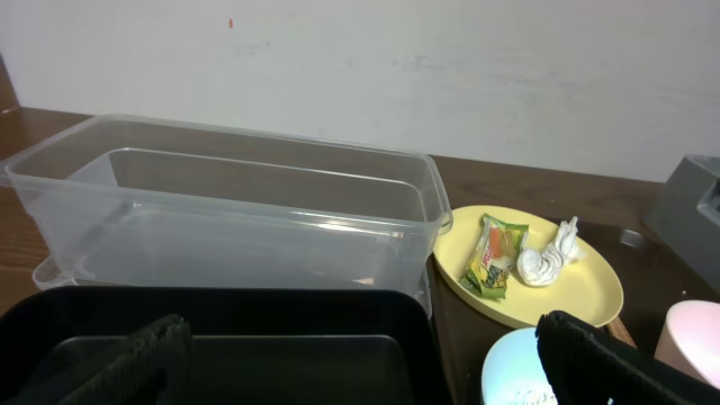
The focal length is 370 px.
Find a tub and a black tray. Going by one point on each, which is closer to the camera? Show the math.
Tub: pixel (226, 203), depth ≈ 24.4 cm
Black tray: pixel (226, 339), depth ≈ 27.1 cm
Compare the depths: 24.4 < 27.1
Closer: tub
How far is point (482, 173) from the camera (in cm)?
57.6
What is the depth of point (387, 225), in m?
0.246
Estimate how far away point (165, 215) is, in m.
0.257
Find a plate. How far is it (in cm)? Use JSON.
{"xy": [591, 295], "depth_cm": 35.0}
